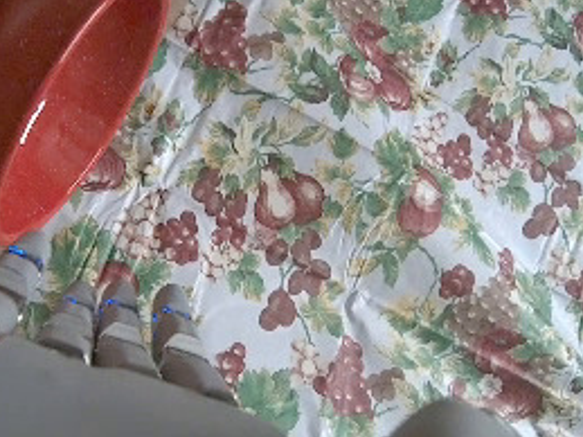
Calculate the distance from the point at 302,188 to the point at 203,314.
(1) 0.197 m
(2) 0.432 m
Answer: 1
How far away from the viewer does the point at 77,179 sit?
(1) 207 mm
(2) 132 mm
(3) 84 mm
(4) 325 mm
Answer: 4
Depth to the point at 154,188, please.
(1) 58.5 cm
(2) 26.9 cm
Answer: 1
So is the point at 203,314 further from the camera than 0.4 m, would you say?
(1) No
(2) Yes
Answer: 2
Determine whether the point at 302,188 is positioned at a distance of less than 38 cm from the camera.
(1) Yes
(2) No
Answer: 2
